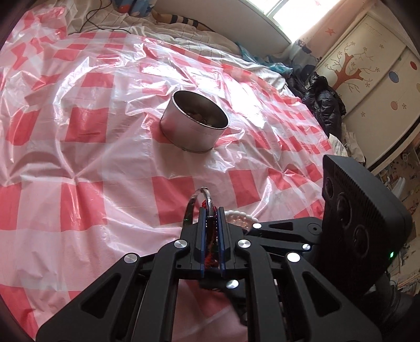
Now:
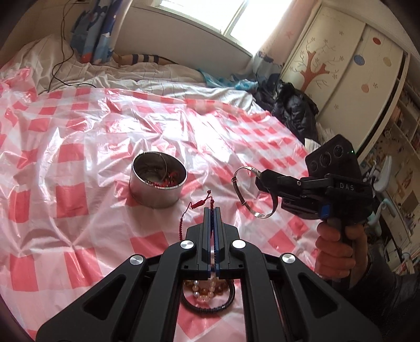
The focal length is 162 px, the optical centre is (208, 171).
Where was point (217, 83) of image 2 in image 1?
[252, 59]
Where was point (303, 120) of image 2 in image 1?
[331, 116]
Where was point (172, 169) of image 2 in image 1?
[209, 117]
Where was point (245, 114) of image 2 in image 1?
[277, 94]
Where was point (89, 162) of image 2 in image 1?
[118, 91]
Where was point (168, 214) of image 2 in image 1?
[200, 160]
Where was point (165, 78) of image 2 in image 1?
[203, 42]
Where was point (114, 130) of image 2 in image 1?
[148, 71]
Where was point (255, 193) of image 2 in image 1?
[283, 167]
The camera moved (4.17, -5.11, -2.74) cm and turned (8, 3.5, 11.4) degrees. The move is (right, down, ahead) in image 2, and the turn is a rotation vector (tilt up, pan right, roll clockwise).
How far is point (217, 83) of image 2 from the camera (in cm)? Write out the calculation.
Match in image 1: (252, 59)
Lens distortion: too large to triangulate
Estimated depth ≈ 102.8 cm
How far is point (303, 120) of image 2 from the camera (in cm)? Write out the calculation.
Match in image 1: (331, 116)
Lens distortion: too large to triangulate
Estimated depth ≈ 89.8 cm
